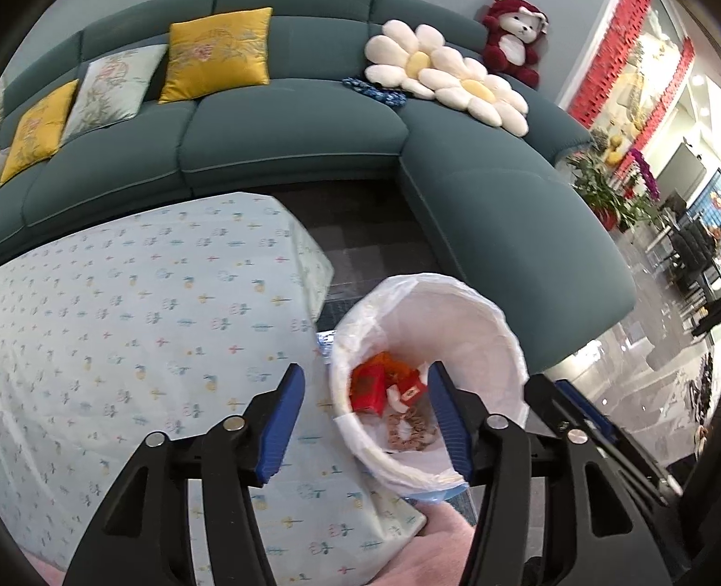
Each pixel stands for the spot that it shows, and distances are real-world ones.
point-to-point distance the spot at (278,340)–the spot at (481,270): 18 inches.
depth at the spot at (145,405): 9 inches.
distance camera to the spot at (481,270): 23 inches.
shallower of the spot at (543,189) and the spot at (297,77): The spot at (543,189).
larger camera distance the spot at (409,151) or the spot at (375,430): The spot at (409,151).
